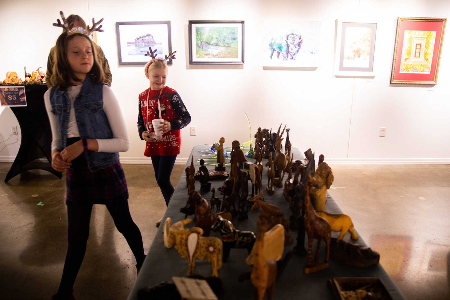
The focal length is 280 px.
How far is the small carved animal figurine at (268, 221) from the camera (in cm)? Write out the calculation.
Edge pixels: (249, 199), (291, 239)
True size: about 24.0 cm
Size in the image = sqrt((291 - 249)^2 + (239 - 199)^2) = 58 px
Distance from the camera = focal length * true size / size in the image = 280 * 24.0 / 58 = 115.9 cm
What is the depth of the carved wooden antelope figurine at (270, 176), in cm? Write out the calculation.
Edge pixels: (269, 152), (271, 195)
True size: about 24.7 cm
Size in the image = sqrt((271 - 269)^2 + (195 - 152)^2) = 43 px
Distance from the camera = focal length * true size / size in the image = 280 * 24.7 / 43 = 160.8 cm
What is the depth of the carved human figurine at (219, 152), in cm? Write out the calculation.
Edge pixels: (221, 137), (222, 171)
True size: about 24.2 cm
Size in the image = sqrt((222 - 221)^2 + (171 - 137)^2) = 34 px
Distance from the camera = focal length * true size / size in the image = 280 * 24.2 / 34 = 199.3 cm
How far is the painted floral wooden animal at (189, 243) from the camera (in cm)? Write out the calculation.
Edge pixels: (189, 218), (189, 275)
True size: about 18.9 cm
Size in the image = 275 - 218 = 57 px
Distance from the camera = focal length * true size / size in the image = 280 * 18.9 / 57 = 92.8 cm
